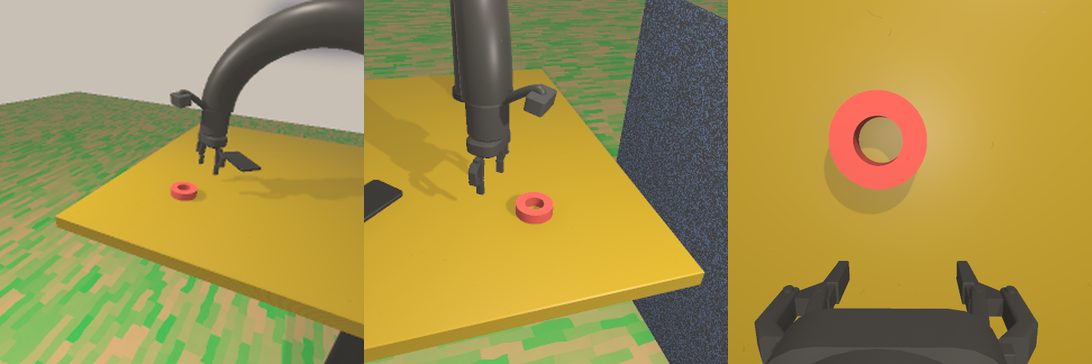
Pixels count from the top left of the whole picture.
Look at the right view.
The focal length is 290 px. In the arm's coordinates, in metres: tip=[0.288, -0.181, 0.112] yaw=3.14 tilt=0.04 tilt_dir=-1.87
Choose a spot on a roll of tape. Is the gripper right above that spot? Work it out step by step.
Roll of tape: at (851, 148)
Where the gripper would land: (905, 239)
Error right in the image: about -0.033 m
Error up in the image: about 0.069 m
Image right, in the arm's axes = (cos(yaw), sin(yaw)) = (cos(3.14), sin(3.14)) = (-1.000, 0.002)
Image up, in the arm's axes = (-sin(yaw), cos(yaw)) = (-0.002, -1.000)
Move = error right * image right + error up * image up = -0.033 * (-1.000, 0.002) + 0.069 * (-0.002, -1.000) = (0.033, -0.069) m
New position = tip + move = (0.288, -0.181) + (0.033, -0.069) = (0.321, -0.250) m
Length of the move = sqrt(0.033^2 + (-0.069)^2) = 0.076 m
Lined up (within 0.02 m)? 0.076 >= 0.02, so no
